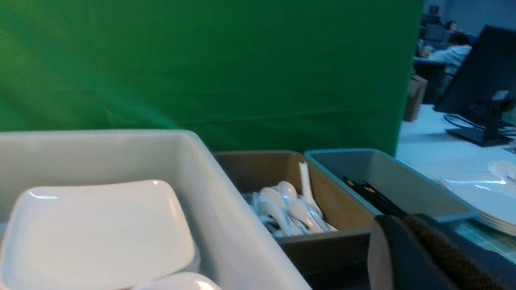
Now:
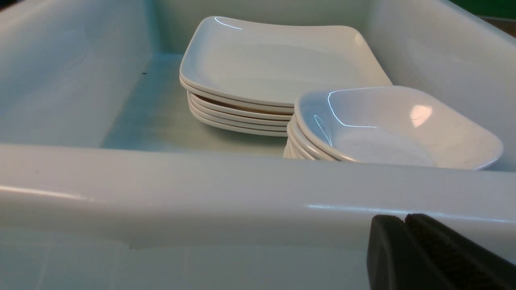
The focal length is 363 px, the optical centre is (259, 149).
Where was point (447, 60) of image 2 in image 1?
[223, 227]
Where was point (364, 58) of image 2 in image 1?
[173, 212]
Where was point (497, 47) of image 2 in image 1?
[245, 229]
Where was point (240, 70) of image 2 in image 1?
[58, 249]
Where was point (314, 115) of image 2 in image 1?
out of view
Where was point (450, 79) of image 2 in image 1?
[226, 243]
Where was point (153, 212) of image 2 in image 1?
out of view
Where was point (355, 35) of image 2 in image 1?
[167, 191]
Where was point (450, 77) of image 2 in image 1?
[226, 242]
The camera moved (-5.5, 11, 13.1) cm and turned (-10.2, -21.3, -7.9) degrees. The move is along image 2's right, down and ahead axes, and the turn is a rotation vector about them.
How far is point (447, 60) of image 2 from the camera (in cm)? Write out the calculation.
In image 1: (223, 227)
Lens distortion: small
Corrected for the turn = (223, 227) rotated by (10.2, 21.3, 7.9) degrees = (354, 166)
Parallax in y = 166 - 60 = 106 px
Pixels from centre = 166 - 149 = 17 px
Depth = (focal length · move down - pixels from centre · move ahead) / parallax = (363 · 11 - 17 · 13.1) / 106 = (3993 - 222.7) / 106 = 3770.3 / 106 = 35.6 cm
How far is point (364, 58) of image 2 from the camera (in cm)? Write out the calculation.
In image 1: (173, 212)
Lens distortion: small
Corrected for the turn = (173, 212) rotated by (10.2, 21.3, 7.9) degrees = (307, 143)
Parallax in y = 143 - 58 = 85 px
Pixels from centre = 143 - 149 = -6 px
Depth = (focal length · move down - pixels from centre · move ahead) / parallax = (363 · 11 - (-6) · 13.1) / 85 = (3993 - (-78.6)) / 85 = 4071.6 / 85 = 47.9 cm
